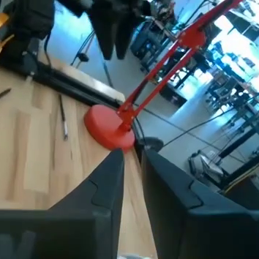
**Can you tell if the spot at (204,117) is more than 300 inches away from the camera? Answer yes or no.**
no

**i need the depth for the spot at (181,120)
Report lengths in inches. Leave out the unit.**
162.4

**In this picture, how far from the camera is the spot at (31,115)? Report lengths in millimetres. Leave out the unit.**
467

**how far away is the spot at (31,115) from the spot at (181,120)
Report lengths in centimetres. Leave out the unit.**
381.7

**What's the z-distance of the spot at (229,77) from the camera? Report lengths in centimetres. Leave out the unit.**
492.2

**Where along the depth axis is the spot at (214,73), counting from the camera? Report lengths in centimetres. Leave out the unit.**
505.7

